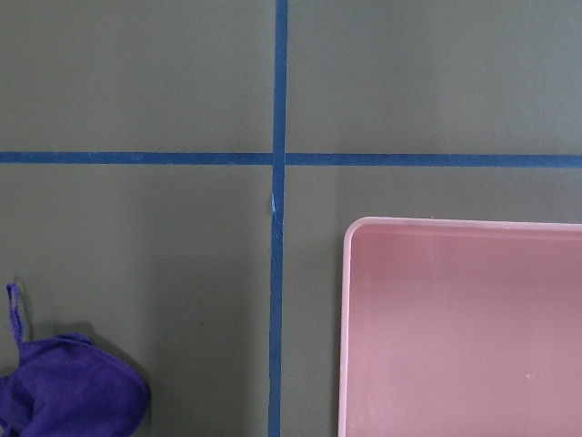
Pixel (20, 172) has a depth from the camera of 36.4 cm.
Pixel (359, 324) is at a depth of 34.9 cm.
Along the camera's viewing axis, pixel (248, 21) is 35.4 cm out.
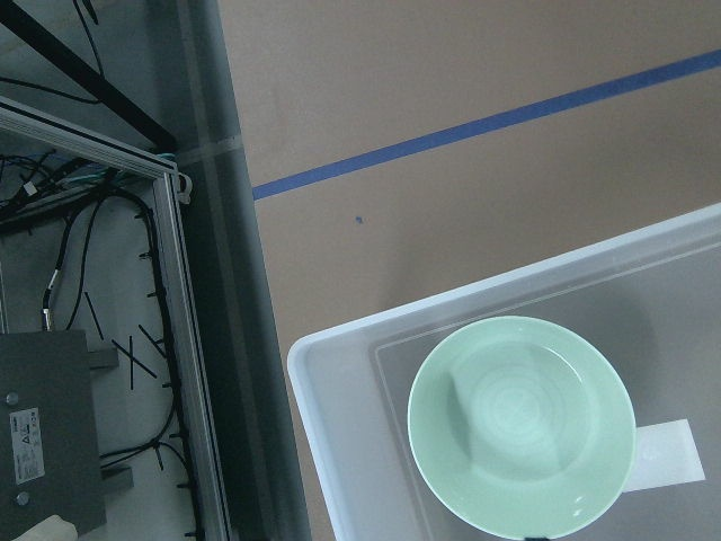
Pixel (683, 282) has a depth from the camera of 30.2 cm.
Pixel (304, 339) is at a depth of 26.8 cm.
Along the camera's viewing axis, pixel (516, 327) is 30.8 cm out.
